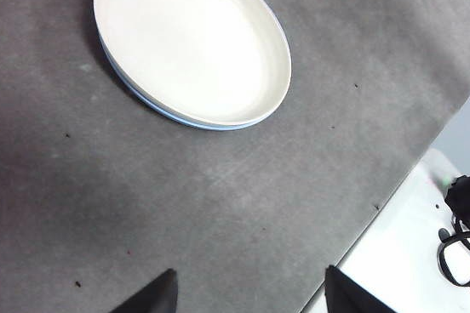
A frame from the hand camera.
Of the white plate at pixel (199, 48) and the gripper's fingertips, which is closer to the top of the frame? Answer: The white plate at pixel (199, 48)
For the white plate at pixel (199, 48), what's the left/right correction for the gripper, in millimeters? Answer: Left: 56 mm
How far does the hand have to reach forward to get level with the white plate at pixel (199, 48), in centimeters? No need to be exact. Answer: Approximately 33 cm
